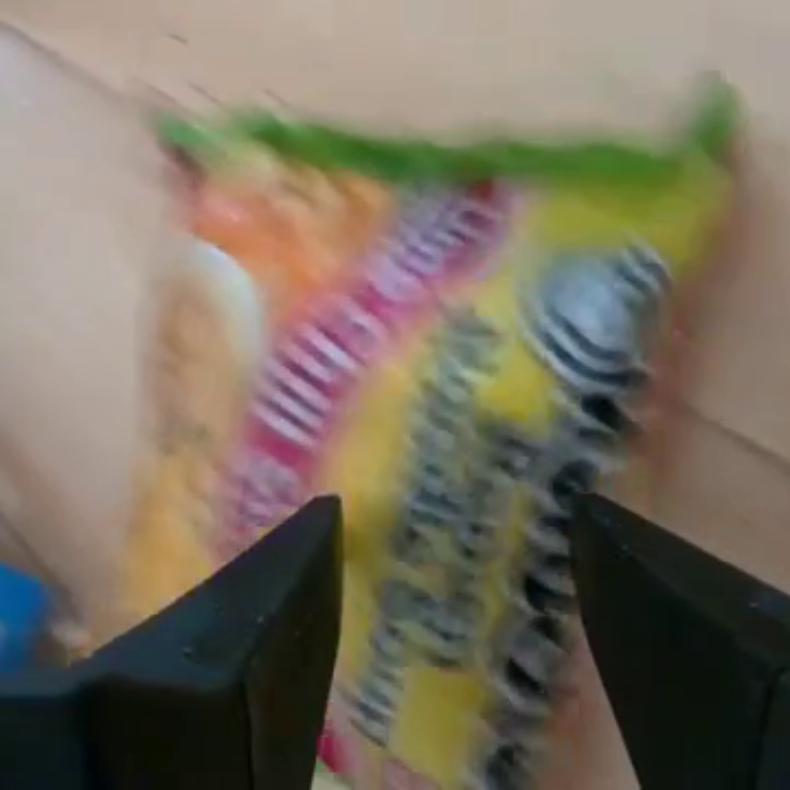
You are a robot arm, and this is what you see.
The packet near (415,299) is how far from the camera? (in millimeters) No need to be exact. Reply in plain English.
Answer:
It's about 121 mm away.
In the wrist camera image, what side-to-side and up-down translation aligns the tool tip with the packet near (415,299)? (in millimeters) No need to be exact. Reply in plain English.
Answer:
About 7 mm to the left and 29 mm up.
